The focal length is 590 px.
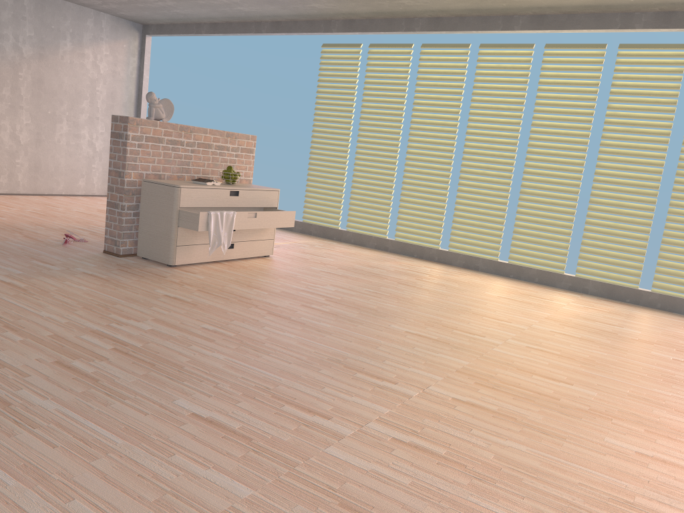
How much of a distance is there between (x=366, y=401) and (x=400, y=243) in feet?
13.6

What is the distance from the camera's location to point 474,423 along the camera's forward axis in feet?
7.52

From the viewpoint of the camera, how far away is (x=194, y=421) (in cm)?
203

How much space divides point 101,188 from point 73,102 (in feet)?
4.03

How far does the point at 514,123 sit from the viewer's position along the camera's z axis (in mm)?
5705

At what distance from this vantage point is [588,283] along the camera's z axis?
5413 mm

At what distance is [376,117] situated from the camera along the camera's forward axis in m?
6.54

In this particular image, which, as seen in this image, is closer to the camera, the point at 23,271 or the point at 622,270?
the point at 23,271

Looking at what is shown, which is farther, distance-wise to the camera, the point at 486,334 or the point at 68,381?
the point at 486,334

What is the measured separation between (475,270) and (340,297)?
230 centimetres

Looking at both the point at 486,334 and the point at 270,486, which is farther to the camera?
the point at 486,334

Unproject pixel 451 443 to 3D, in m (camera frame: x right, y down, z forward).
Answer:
(0.39, 0.66, 2.10)

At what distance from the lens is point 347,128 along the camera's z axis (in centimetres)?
674

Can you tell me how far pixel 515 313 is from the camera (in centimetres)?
428

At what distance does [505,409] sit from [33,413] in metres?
1.78

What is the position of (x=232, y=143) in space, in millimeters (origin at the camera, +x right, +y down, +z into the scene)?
(-979, -1003, 5278)

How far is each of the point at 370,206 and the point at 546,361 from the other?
3699mm

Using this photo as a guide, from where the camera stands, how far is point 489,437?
2.19 m

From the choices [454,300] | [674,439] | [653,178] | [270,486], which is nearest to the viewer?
[270,486]

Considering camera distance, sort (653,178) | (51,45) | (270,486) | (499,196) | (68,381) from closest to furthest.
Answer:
(270,486), (68,381), (653,178), (499,196), (51,45)

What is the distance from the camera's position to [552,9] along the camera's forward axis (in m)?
5.25

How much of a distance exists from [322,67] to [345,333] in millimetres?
4469

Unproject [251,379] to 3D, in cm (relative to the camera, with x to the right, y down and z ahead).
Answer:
(-38, 51, 246)
